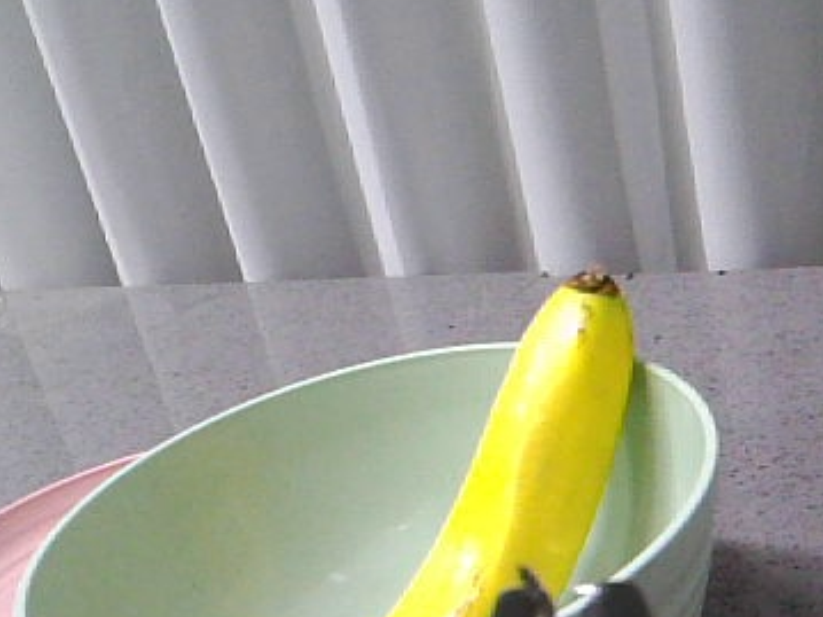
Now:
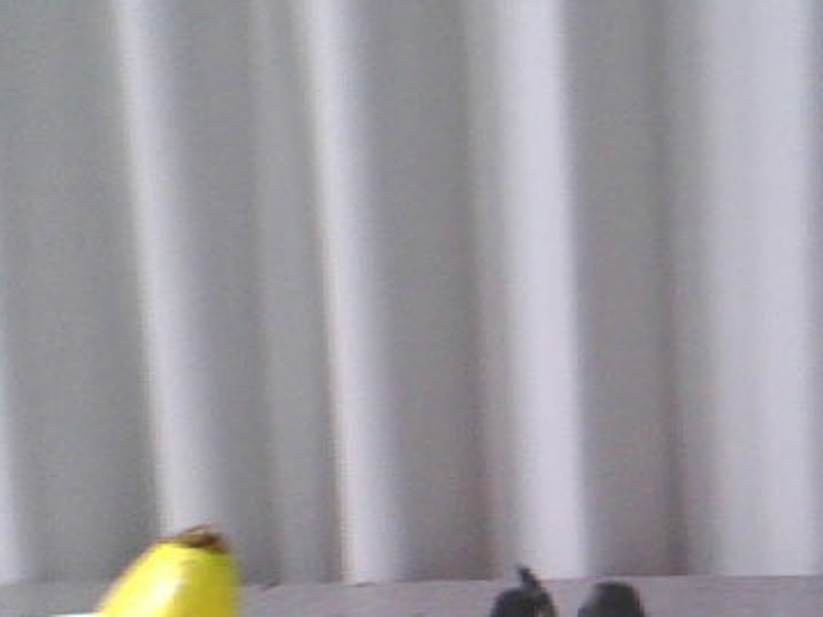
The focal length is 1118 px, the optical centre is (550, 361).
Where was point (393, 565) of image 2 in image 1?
[746, 250]
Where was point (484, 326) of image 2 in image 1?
out of view
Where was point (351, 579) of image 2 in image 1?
[708, 266]
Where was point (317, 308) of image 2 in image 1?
out of view
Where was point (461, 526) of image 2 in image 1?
[818, 209]
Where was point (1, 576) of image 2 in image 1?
[395, 272]
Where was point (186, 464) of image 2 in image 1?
[543, 163]
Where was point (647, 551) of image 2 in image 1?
out of view
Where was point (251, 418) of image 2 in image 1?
[598, 112]
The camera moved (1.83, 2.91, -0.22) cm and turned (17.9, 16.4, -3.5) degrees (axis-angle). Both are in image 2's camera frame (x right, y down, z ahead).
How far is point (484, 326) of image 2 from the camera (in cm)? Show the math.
Match in image 1: out of view, so can't triangulate
Estimated depth ≈ 73.2 cm
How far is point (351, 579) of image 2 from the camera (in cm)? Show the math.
Match in image 1: (708, 266)
Lens distortion: small
Without the rotation = (708, 266) rotated by (-17.9, -16.4, 3.5) degrees = (378, 622)
Disparity in y = 622 - 579 = 43 px
Pixels from centre = 622 - 361 = 261 px
Depth = (focal length · move down - pixels from centre · move ahead) / disparity = (1118 · 2.91 - 261 · (-0.22)) / 43 = (3253.38 - (-57.42)) / 43 = 3310.8 / 43 = 77.0 cm
